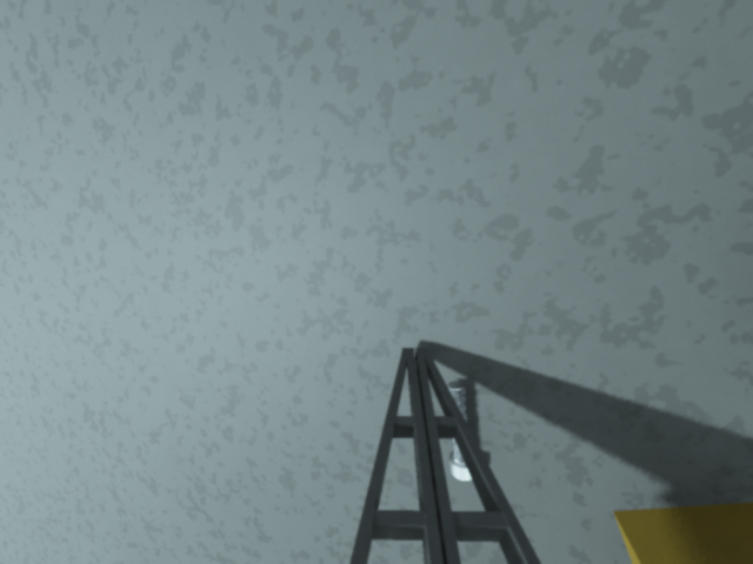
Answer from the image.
<question>Tell me how much farther the gripper must advance to line up with the point at column 280, row 349. In cm, please. Leave out the unit.</question>
<answer>1.5</answer>
<question>Where's the bolt relative to the claw, left or right?</question>
<answer>right</answer>
<question>How far would my fingertips travel in a straight line to get to the point at column 487, row 232? In cm, please. Leave out the unit.</question>
<answer>4.7</answer>
